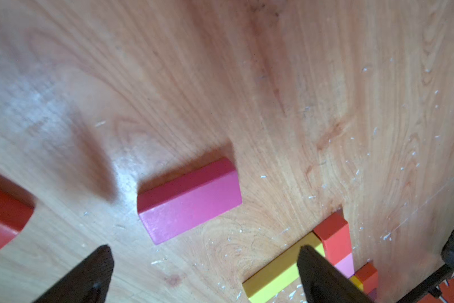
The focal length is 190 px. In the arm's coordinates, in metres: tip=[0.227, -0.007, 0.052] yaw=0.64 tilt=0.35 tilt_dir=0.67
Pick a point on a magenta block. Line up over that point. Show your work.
Magenta block: pixel (175, 207)
Spot straight below the gripper: (190, 218)
Gap right in the picture ≈ -0.008 m
Gap up in the picture ≈ 0.011 m
Picture right, in the arm's axes = (cos(yaw), sin(yaw)) = (cos(0.64), sin(0.64)) = (0.802, 0.597)
Picture up, in the arm's axes = (-sin(yaw), cos(yaw)) = (-0.597, 0.802)
Move = gap right × picture right + gap up × picture up = -0.008 × (0.802, 0.597) + 0.011 × (-0.597, 0.802) = (-0.013, 0.004) m
Target = tip + move = (0.227, -0.007) + (-0.013, 0.004) = (0.214, -0.003) m
Distance to move = √((-0.013)² + 0.004²) = 0.014 m
Lined up before moving (within 0.02 m)? 0.014 < 0.02, so yes
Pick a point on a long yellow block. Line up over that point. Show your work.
Long yellow block: pixel (273, 277)
Spot straight below the gripper: (190, 218)
Gap right in the picture ≈ 0.082 m
Gap up in the picture ≈ -0.104 m
Picture right, in the arm's axes = (cos(yaw), sin(yaw)) = (cos(0.64), sin(0.64)) = (0.802, 0.597)
Picture up, in the arm's axes = (-sin(yaw), cos(yaw)) = (-0.597, 0.802)
Move = gap right × picture right + gap up × picture up = 0.082 × (0.802, 0.597) + (-0.104) × (-0.597, 0.802) = (0.128, -0.034) m
Target = tip + move = (0.227, -0.007) + (0.128, -0.034) = (0.355, -0.041) m
Distance to move = √(0.128² + (-0.034)²) = 0.132 m
Lined up before moving (within 0.02 m)? 0.132 ≥ 0.02, so no
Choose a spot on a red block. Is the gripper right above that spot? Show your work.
Red block: pixel (332, 230)
Spot straight below the gripper: (190, 218)
Gap right in the picture ≈ 0.144 m
Gap up in the picture ≈ -0.066 m
Picture right, in the arm's axes = (cos(yaw), sin(yaw)) = (cos(0.64), sin(0.64)) = (0.802, 0.597)
Picture up, in the arm's axes = (-sin(yaw), cos(yaw)) = (-0.597, 0.802)
Move = gap right × picture right + gap up × picture up = 0.144 × (0.802, 0.597) + (-0.066) × (-0.597, 0.802) = (0.155, 0.033) m
Target = tip + move = (0.227, -0.007) + (0.155, 0.033) = (0.382, 0.026) m
Distance to move = √(0.155² + 0.033²) = 0.158 m
Lined up (within 0.02 m)? 0.158 ≥ 0.02, so no
